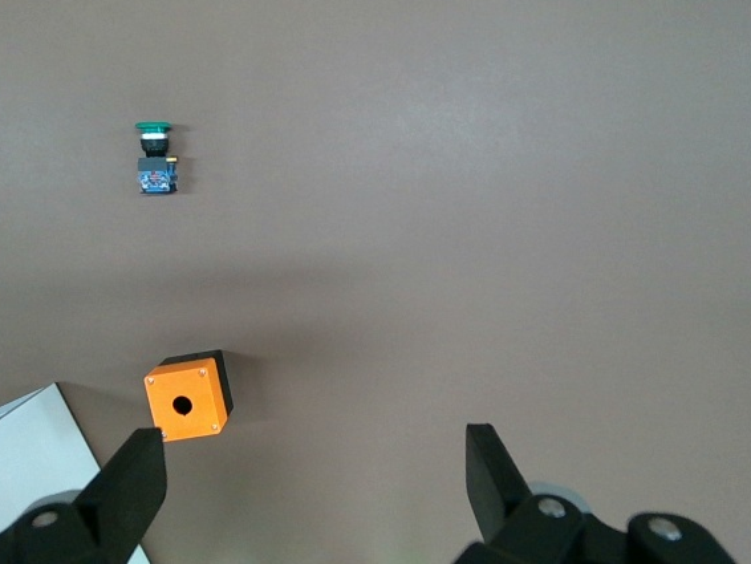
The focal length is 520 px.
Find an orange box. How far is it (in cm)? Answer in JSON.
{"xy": [189, 392], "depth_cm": 56.4}
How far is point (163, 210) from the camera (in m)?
0.602
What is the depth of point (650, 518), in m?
0.100
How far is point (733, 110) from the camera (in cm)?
57.5
